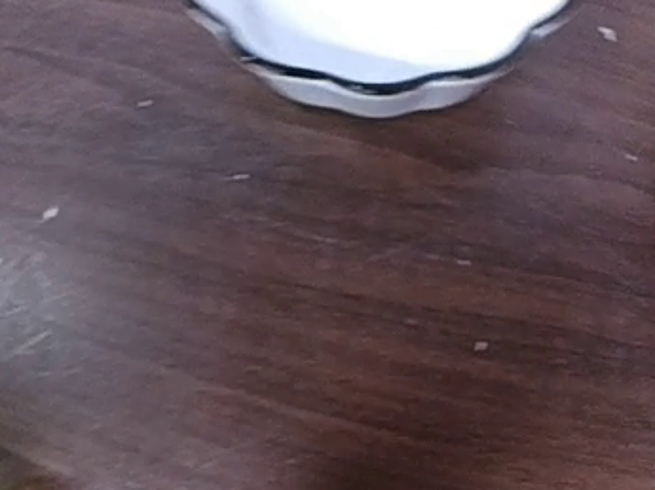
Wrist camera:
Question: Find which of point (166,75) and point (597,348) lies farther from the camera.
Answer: Of point (166,75) and point (597,348), the more distant from the viewpoint is point (166,75).

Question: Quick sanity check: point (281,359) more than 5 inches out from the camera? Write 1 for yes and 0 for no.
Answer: 1

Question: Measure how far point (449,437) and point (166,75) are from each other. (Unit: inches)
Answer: Point (449,437) and point (166,75) are 6.5 inches apart.

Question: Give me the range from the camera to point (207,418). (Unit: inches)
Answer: The z-distance from the camera to point (207,418) is 7.9 inches.

